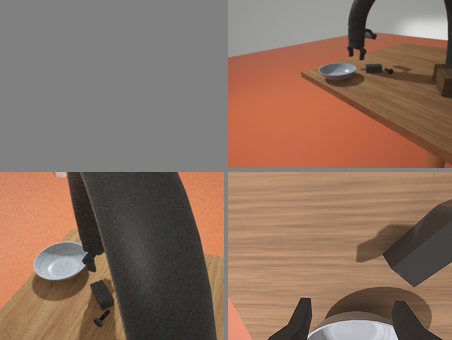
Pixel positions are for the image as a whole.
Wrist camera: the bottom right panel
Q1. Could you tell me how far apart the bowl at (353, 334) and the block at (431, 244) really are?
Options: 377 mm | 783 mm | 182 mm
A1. 182 mm

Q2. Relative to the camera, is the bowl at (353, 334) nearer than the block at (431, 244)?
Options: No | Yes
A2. No

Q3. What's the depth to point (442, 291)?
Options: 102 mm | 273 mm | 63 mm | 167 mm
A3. 167 mm

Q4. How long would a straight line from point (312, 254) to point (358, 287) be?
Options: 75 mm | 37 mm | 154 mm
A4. 75 mm

